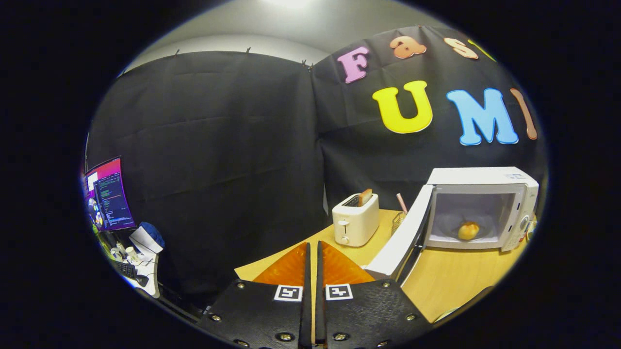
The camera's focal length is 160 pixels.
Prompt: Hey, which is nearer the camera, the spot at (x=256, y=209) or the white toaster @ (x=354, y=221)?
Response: the white toaster @ (x=354, y=221)

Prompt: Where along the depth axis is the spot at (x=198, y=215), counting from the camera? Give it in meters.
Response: around 0.585 m

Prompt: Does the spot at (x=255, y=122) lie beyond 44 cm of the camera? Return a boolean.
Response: true

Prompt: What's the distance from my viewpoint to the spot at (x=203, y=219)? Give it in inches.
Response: around 23.5 in

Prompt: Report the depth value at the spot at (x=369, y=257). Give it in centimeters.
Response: around 40.9 cm

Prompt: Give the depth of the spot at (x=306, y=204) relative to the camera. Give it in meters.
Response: around 0.982 m

